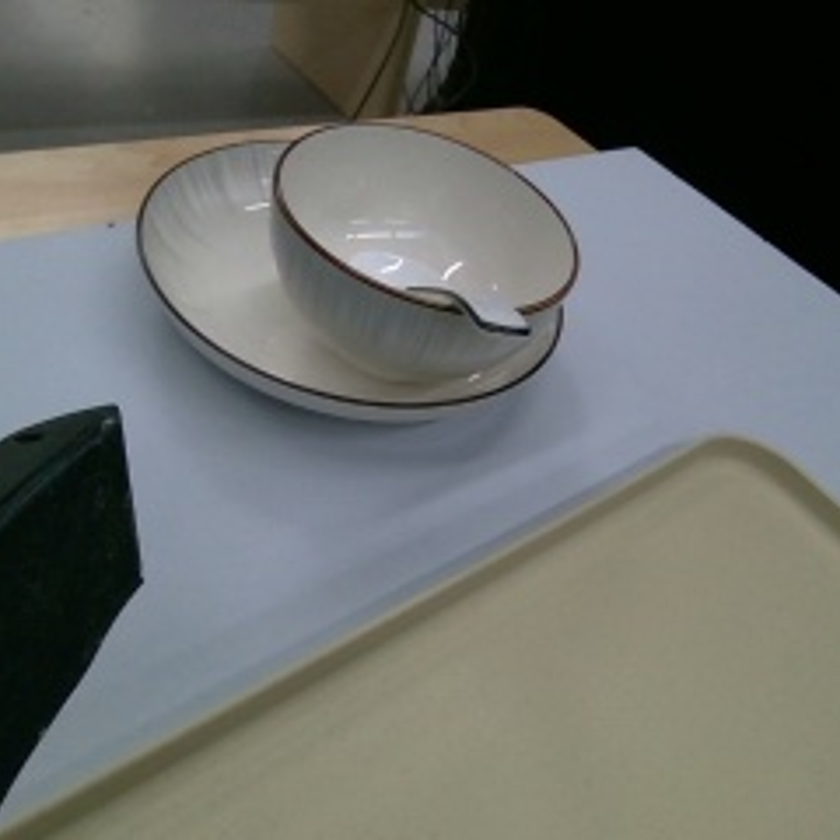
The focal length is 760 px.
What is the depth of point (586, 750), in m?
0.23
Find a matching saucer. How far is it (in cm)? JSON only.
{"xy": [208, 204], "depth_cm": 34.0}
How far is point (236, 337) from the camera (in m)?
0.30
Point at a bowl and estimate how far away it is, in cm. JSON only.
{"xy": [425, 243], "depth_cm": 31.9}
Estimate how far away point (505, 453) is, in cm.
31.0
